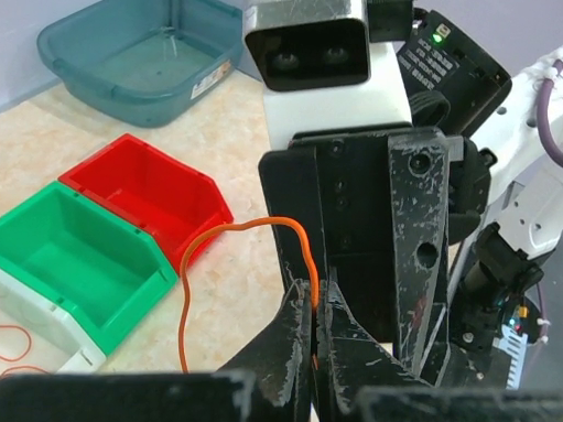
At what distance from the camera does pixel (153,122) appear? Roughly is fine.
78 cm.
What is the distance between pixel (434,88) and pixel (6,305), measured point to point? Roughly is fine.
49 cm.
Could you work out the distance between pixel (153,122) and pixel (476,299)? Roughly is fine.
56 cm.
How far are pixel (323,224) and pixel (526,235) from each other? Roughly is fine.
44 cm.
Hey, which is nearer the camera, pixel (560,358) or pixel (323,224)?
Pixel (323,224).
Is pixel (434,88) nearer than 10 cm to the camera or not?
Nope.
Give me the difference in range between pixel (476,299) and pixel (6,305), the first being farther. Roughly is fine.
11 cm.
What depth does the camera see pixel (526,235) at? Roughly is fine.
53 cm.
